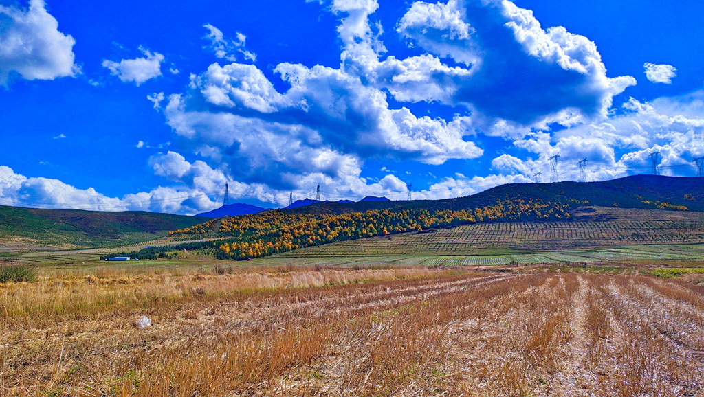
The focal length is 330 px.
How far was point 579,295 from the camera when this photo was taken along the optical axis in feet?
56.0

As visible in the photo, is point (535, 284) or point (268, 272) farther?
point (268, 272)

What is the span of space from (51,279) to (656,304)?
2848 centimetres

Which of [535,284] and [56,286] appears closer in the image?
[56,286]

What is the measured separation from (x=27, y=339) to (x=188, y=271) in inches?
859

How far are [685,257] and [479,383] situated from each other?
91496 mm

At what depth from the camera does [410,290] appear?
18266 mm

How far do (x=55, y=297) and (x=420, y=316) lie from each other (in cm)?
1230

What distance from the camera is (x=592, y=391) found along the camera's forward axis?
5.00 meters

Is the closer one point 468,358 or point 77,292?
point 468,358

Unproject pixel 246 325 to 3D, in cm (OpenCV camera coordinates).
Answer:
(-293, 354, 909)

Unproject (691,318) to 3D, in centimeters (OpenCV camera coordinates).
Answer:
(1095, 386, 1055)

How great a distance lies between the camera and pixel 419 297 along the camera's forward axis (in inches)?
586

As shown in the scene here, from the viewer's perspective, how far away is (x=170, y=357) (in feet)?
18.1

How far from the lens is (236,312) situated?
11.5m

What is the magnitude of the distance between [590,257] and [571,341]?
3206 inches

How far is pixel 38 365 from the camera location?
5418mm

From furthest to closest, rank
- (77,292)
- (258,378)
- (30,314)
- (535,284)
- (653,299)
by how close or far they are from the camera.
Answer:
1. (535,284)
2. (653,299)
3. (77,292)
4. (30,314)
5. (258,378)

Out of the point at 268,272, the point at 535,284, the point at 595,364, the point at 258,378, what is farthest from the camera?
the point at 268,272

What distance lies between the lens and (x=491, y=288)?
18.4 metres

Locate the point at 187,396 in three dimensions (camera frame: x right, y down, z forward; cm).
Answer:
(-204, 246, 407)

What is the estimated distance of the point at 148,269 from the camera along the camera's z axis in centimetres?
2928

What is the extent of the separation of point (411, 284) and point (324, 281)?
605 centimetres
